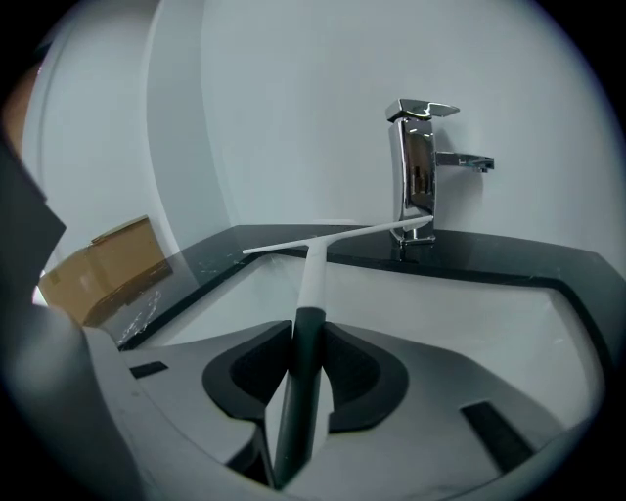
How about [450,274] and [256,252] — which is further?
[256,252]

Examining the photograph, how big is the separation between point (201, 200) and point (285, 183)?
29.0 cm

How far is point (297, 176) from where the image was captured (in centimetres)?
27.6

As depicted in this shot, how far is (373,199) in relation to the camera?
0.746ft

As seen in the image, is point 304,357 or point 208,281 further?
point 208,281

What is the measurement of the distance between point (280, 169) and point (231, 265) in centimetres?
21.9

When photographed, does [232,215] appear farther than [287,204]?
Yes

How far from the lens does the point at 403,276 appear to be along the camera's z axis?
0.14m

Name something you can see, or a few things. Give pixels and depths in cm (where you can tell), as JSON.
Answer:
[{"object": "tap", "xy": [416, 176], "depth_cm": 13.3}, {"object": "squeegee", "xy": [316, 263]}]

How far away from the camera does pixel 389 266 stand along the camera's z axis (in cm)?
14.2

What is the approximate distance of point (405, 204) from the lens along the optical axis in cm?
15.2

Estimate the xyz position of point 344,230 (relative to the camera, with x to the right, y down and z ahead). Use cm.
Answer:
(5.2, -3.2, 24.6)

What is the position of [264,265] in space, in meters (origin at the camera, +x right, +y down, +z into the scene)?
(-0.077, 0.025, 0.223)

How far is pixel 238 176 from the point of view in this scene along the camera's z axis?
0.36 m

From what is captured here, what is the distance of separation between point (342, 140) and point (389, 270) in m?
0.21

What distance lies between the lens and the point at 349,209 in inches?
10.10

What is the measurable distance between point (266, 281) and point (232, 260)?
0.06 m

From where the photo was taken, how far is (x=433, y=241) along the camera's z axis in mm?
159
